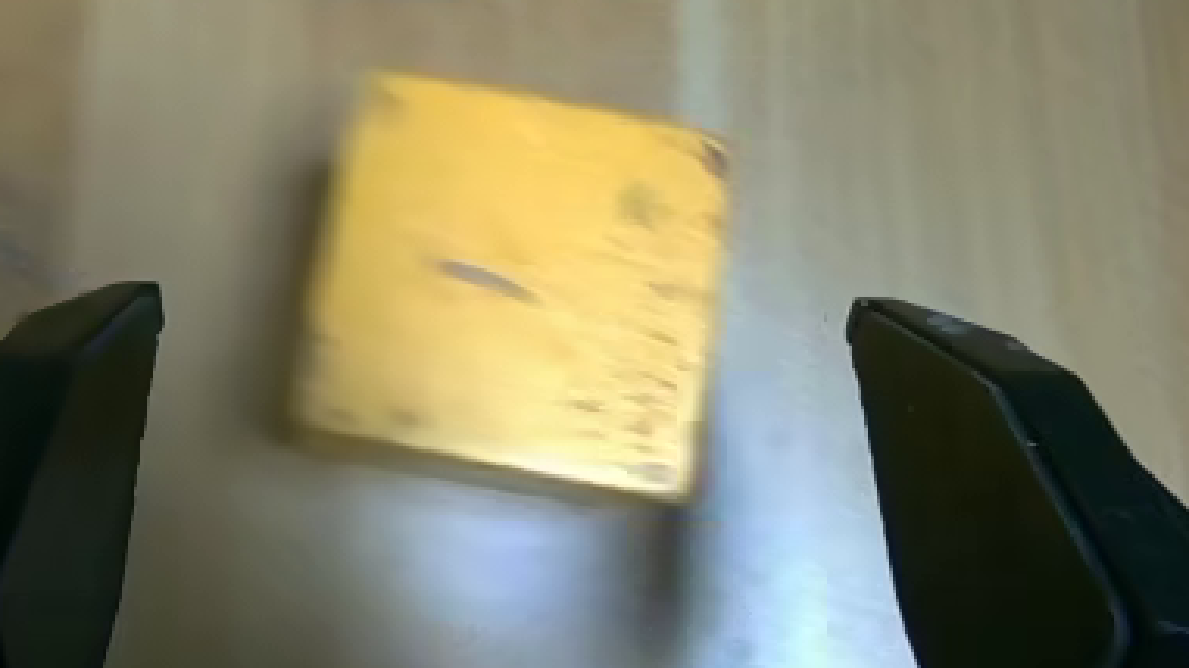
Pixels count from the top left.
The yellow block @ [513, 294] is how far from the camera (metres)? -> About 0.115 m from the camera.
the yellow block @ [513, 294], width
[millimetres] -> Looks like 37 mm.
